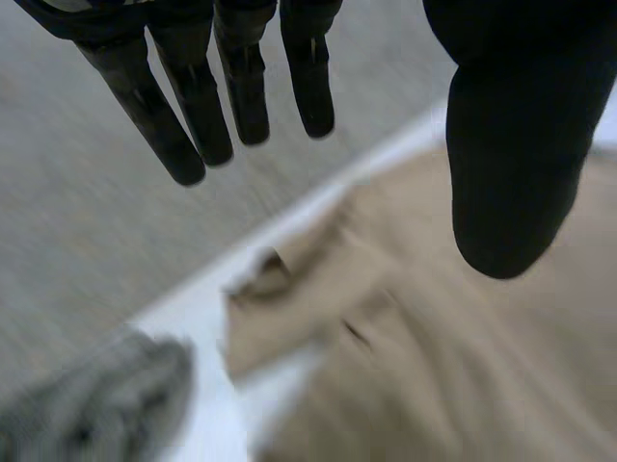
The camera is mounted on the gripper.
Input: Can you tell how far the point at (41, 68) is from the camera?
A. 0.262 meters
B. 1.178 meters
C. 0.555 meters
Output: C
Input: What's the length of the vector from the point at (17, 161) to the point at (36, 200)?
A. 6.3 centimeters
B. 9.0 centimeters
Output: A
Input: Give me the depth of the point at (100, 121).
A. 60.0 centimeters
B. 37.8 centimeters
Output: A
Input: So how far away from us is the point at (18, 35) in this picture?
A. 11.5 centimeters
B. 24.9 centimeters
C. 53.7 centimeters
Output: C
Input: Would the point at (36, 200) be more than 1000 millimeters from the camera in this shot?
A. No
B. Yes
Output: A
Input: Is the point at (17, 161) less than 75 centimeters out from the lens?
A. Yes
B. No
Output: A
